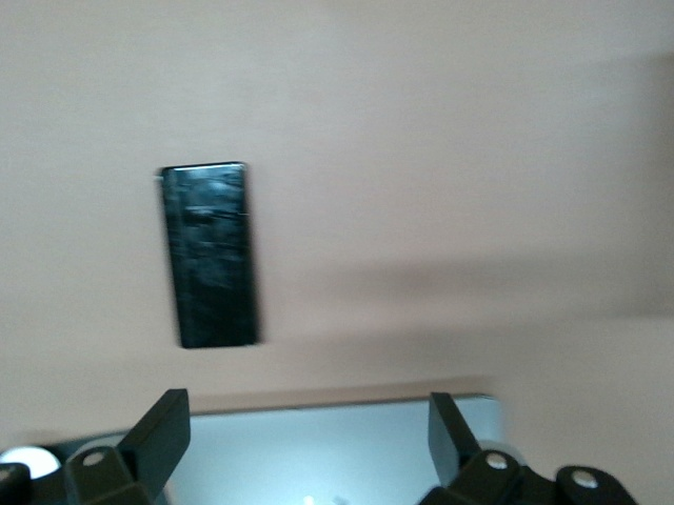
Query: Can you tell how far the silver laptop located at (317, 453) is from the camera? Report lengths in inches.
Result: I'd estimate 14.9 inches.
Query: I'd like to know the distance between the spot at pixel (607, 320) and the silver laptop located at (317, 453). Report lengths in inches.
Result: Somewhere around 11.3 inches.
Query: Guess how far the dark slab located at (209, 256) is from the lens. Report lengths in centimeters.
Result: Around 35.3 centimeters.
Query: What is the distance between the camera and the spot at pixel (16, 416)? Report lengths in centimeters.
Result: It's roughly 38.4 centimeters from the lens.
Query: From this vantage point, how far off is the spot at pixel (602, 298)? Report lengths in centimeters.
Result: Roughly 35.4 centimeters.
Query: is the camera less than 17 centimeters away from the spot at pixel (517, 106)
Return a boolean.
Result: False
